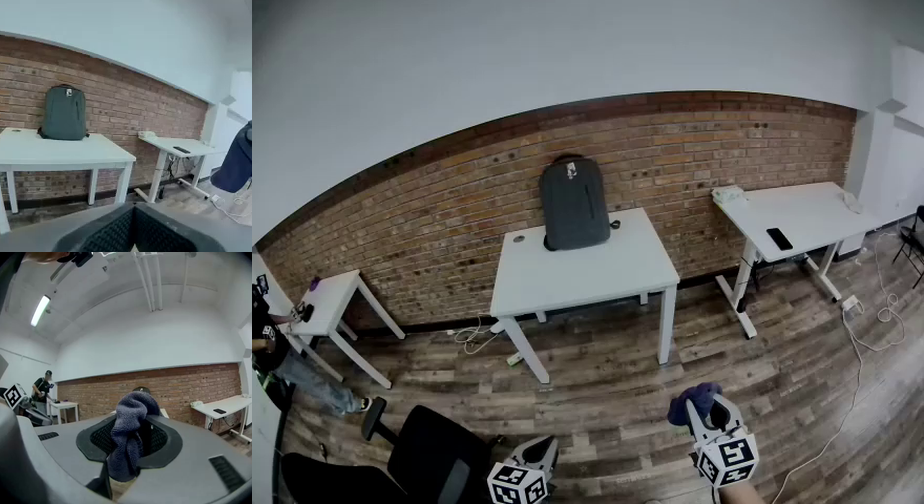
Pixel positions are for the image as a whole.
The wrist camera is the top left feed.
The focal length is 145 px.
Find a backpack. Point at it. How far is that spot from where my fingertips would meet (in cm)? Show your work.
Where the fingertips would meet: pixel (140, 200), depth ≈ 11.0 cm
Backpack: pixel (63, 113), depth ≈ 90.6 cm
Forward = object depth - fingertip depth = 90.6 - 11.0 = 79.6 cm
Right of the fingertips ≈ -45.1 cm
Down from the fingertips ≈ -18.4 cm
Distance = √(forward² + right² + down²) = √(79.6² + (-45.1)² + (-18.4)²) = 93.3 cm
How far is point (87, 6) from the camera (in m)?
0.878
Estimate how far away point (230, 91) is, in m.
1.998
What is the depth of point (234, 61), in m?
1.987
